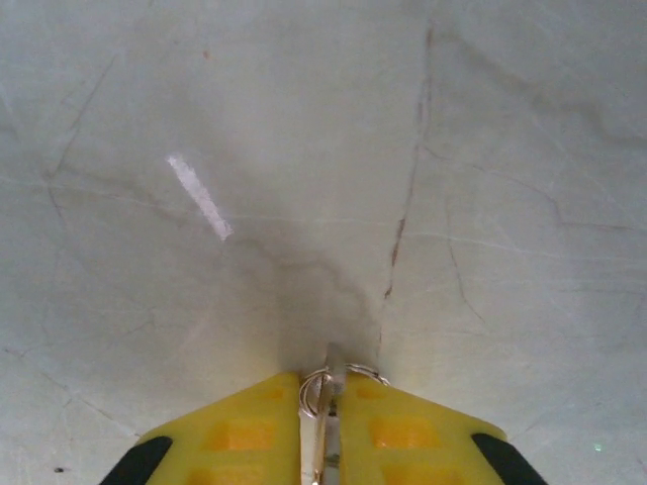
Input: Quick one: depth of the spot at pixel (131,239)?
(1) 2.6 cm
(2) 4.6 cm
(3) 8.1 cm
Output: 3
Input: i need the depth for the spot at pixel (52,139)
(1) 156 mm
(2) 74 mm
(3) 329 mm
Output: 2
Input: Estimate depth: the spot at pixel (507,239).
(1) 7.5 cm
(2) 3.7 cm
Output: 1
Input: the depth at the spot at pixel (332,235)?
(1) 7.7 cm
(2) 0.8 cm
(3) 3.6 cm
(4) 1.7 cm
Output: 1
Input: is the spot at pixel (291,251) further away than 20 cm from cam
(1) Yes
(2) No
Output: 2
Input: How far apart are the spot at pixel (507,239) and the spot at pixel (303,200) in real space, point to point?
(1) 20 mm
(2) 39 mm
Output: 2
